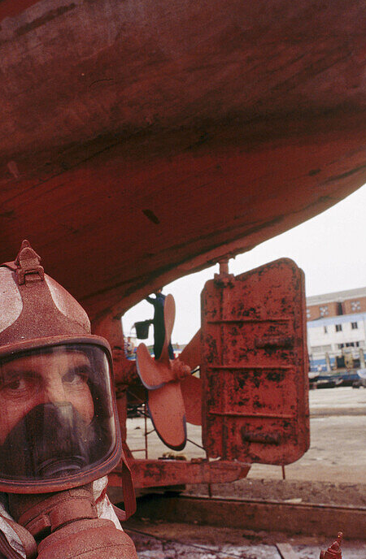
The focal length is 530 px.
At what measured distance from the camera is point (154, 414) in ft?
15.6

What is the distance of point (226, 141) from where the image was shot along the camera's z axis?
10.9 feet

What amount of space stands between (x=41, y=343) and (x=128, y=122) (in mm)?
2183

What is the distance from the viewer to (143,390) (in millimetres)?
5013

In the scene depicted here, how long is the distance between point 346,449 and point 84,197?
6882 millimetres

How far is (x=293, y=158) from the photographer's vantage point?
360cm

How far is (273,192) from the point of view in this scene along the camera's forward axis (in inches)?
155

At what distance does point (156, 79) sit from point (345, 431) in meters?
9.72

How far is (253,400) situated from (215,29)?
261 centimetres

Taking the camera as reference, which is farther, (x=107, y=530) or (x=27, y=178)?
(x=27, y=178)

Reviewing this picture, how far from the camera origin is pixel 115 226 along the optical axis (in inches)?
149

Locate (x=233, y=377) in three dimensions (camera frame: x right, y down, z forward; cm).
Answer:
(39, 76, 415)

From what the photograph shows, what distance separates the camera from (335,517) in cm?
440

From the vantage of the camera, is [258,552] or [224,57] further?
[258,552]

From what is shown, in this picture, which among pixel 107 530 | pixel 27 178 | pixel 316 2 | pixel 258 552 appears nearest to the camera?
pixel 107 530

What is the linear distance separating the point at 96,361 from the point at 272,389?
2874 mm

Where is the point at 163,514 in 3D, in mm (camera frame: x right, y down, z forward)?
(-196, 2218, 5054)

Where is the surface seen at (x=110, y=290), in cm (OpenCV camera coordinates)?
(-63, 9, 449)

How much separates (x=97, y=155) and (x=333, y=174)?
1768mm

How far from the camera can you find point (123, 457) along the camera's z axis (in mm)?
1402

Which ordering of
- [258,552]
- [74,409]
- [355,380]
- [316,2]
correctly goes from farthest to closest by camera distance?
[355,380] → [258,552] → [316,2] → [74,409]

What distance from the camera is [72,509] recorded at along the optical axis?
1080 mm

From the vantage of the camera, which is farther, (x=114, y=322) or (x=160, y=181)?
(x=114, y=322)
